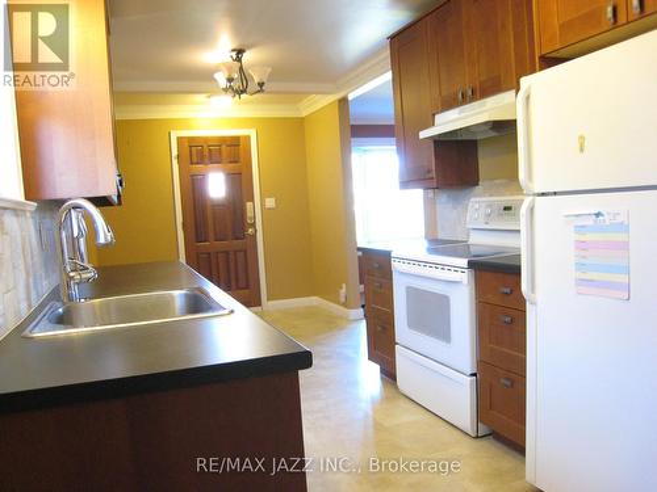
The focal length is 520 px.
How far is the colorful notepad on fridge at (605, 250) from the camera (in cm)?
160.8
